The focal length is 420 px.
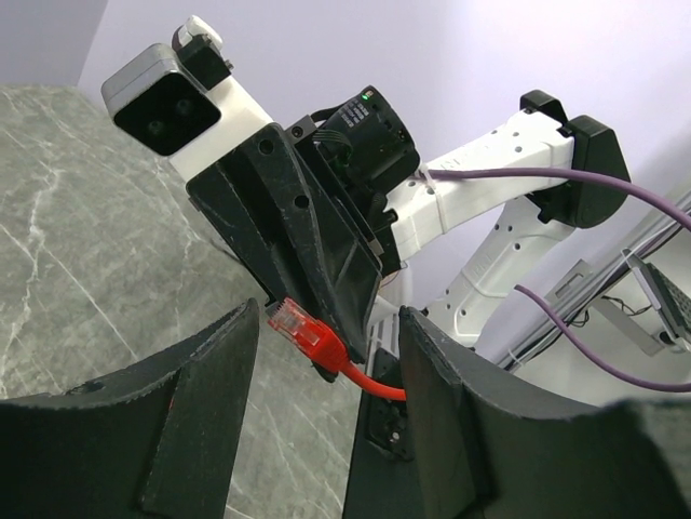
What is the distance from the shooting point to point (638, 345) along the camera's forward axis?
0.79m

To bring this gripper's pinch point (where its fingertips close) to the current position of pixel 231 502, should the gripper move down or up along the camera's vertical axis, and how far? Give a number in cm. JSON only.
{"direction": "down", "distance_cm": 18.8}

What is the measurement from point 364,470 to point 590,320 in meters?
0.59

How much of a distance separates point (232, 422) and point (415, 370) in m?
0.05

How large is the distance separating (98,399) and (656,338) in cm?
94.1

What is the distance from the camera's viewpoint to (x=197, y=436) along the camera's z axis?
89 mm

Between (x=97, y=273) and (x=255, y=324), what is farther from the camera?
(x=97, y=273)

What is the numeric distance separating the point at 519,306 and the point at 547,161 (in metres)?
0.54

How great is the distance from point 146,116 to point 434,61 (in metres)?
0.61

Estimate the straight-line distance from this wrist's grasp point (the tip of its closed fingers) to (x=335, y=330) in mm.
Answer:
28

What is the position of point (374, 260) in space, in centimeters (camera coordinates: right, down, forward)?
(1.7, -0.1, 24.0)

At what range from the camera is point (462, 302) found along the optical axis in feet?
1.63

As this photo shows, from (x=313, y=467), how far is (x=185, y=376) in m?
0.41

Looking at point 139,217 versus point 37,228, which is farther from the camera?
point 139,217

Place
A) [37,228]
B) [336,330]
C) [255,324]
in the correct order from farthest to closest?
1. [37,228]
2. [336,330]
3. [255,324]

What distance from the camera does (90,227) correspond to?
51.4cm

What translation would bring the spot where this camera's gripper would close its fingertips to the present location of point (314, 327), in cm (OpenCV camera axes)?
(-0.5, 0.6, 0.3)

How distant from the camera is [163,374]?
8.2 centimetres

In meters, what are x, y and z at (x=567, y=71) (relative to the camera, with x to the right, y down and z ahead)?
(0.362, -0.308, 0.678)

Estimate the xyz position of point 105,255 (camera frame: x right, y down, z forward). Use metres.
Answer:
(-0.281, -0.008, 0.494)

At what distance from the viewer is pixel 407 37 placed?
69.4cm

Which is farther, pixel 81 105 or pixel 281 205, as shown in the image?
pixel 81 105

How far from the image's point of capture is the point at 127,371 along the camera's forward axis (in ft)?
0.28

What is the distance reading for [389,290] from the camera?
0.72 meters

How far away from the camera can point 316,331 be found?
15.3 cm

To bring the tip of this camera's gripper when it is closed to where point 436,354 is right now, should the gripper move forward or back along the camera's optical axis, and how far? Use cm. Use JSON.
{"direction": "back", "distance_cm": 5.2}

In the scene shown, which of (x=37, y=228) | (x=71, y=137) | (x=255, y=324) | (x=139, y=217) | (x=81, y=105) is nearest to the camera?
(x=255, y=324)
